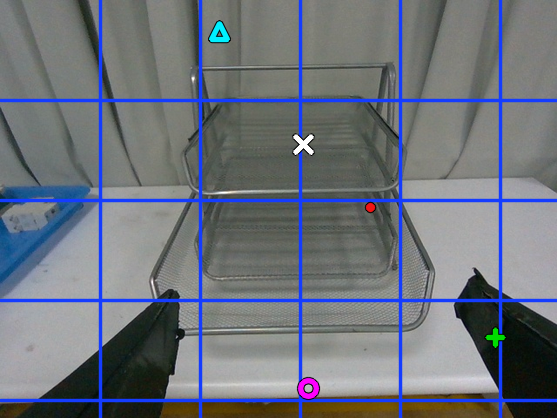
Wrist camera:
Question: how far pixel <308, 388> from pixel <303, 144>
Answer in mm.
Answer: 461 mm

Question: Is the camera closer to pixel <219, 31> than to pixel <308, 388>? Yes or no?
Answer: no

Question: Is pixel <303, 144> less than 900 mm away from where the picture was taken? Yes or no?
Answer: yes

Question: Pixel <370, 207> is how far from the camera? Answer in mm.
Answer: 567 mm

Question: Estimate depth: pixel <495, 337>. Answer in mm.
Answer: 86 mm

